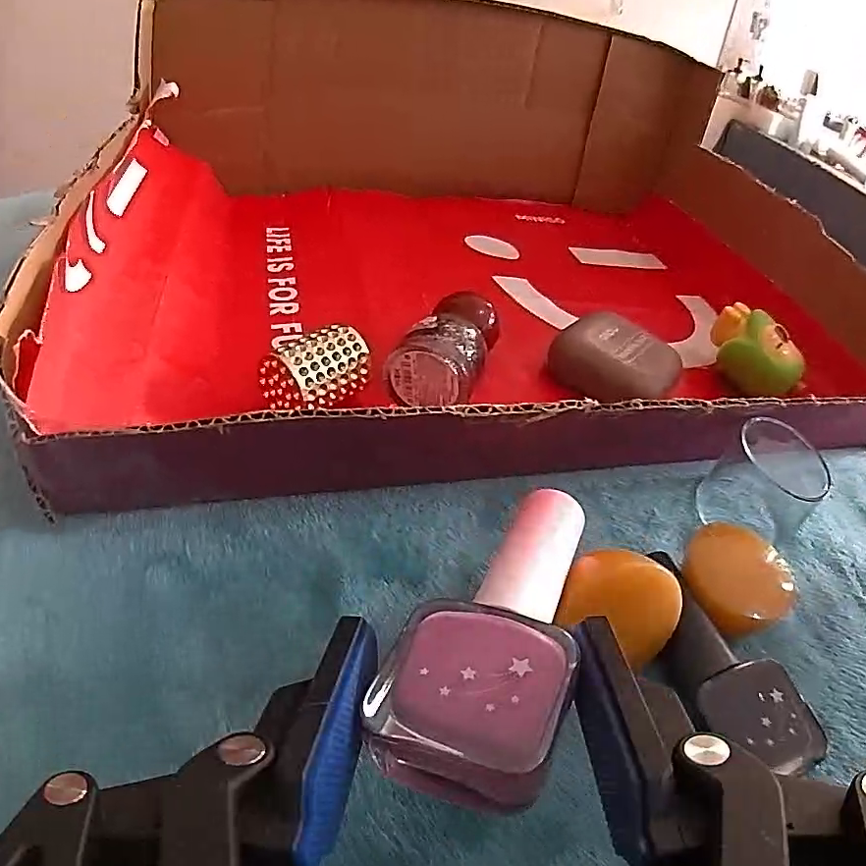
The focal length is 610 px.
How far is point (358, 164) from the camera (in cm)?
33.4
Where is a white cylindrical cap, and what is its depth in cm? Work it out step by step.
Position in the image: (526, 572)
Edges: (502, 541), (571, 564)
Size in the image = √((571 - 502)² + (564 - 541)²) = 73 px
Real size ≈ 1.6 cm
Distance from the camera = focal length · real size / size in the image = 610 · 1.6 / 73 = 13.4 cm
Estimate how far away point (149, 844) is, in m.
0.06
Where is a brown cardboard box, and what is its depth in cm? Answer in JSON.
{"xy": [303, 84], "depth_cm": 28.7}
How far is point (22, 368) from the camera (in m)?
0.11
